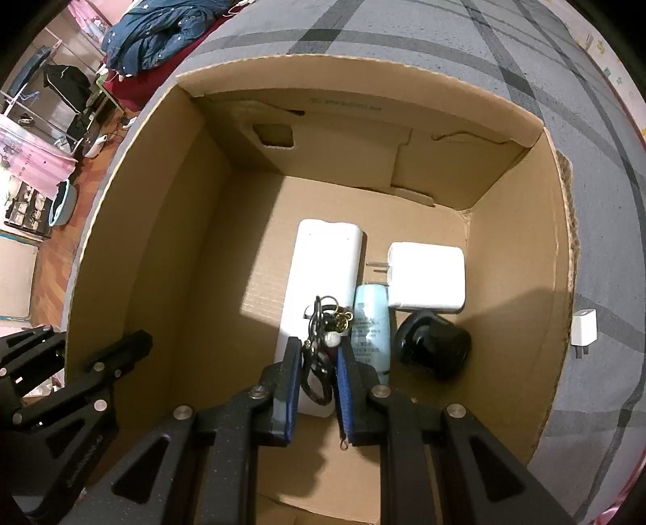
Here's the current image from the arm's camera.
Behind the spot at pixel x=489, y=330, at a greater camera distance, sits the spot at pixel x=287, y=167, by 0.074 m.
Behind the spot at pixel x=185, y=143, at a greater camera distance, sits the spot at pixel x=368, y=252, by 0.052 m.
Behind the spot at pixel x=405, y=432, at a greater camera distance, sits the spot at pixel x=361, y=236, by 0.117 m.
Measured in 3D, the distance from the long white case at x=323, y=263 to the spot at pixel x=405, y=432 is 0.123 m.
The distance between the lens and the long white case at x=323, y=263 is 0.164 m.
